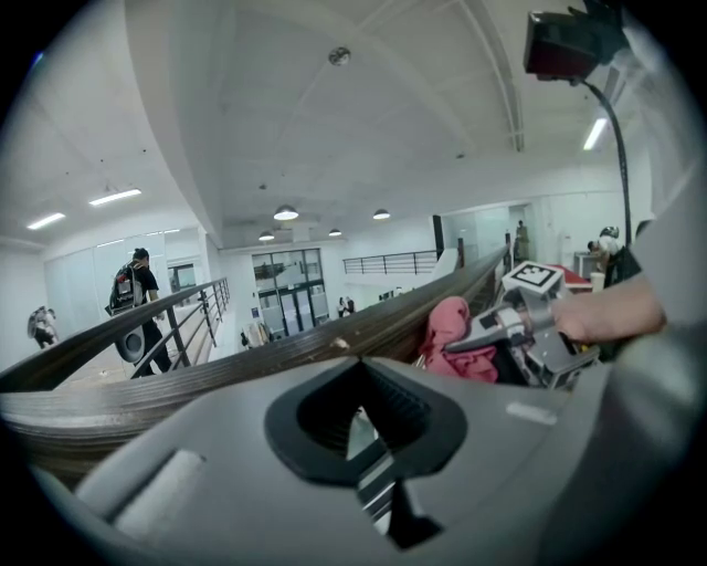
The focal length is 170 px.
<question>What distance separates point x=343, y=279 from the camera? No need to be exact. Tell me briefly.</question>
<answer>Point x=343, y=279 sits 9.1m from the camera.</answer>
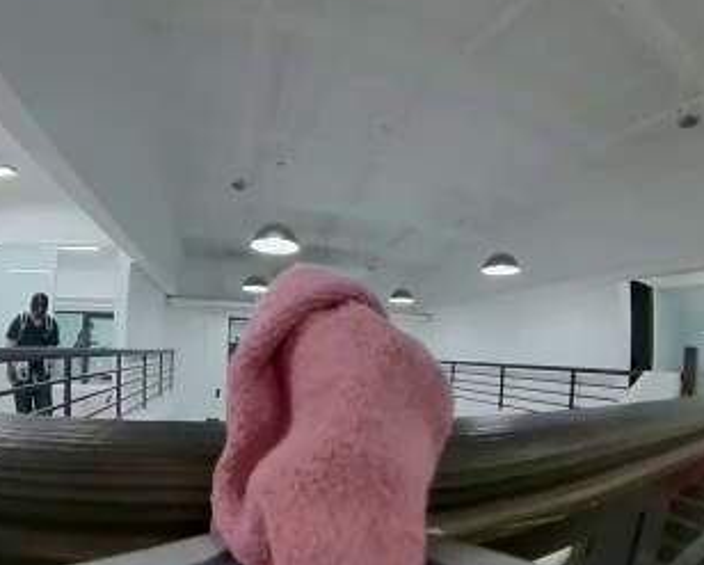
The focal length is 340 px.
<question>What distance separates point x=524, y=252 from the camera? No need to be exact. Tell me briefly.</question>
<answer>Point x=524, y=252 sits 5.4m from the camera.</answer>
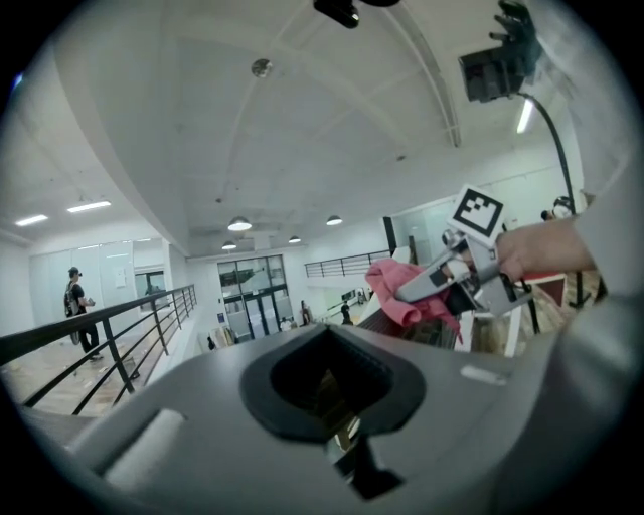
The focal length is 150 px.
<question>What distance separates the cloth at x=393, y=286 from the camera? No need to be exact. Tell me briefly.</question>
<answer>The cloth at x=393, y=286 sits 0.2m from the camera.</answer>
